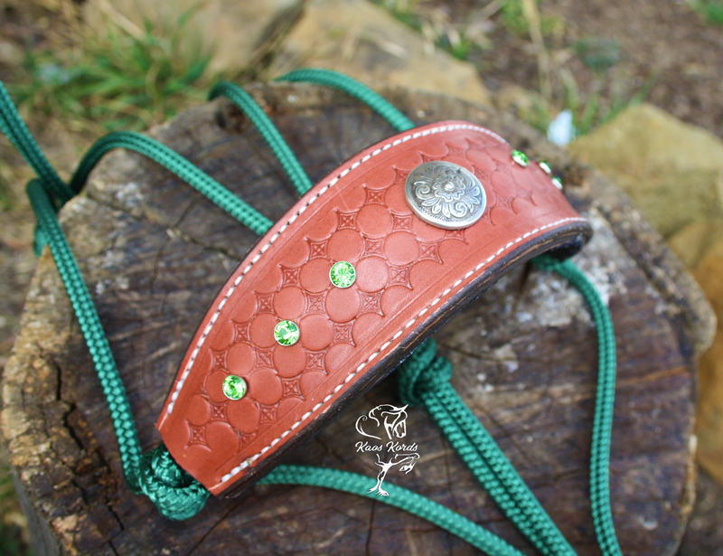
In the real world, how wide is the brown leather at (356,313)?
6.6 cm
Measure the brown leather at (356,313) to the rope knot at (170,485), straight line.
9.3 cm
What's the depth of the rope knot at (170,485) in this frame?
25.4 cm
